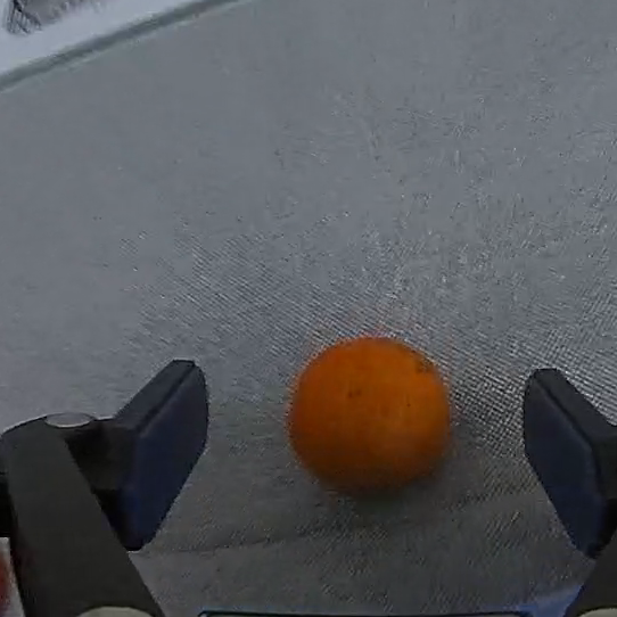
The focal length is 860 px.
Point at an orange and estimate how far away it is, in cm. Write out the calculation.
Location: (371, 408)
Endpoints: (288, 415), (449, 415)
Size in the image = 449 - 288 = 161 px
True size ≈ 3.7 cm
Distance from the camera = focal length × true size / size in the image = 860 × 3.7 / 161 = 19.8 cm
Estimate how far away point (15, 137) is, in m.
0.32
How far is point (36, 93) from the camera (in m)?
0.33
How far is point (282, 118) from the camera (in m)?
0.27
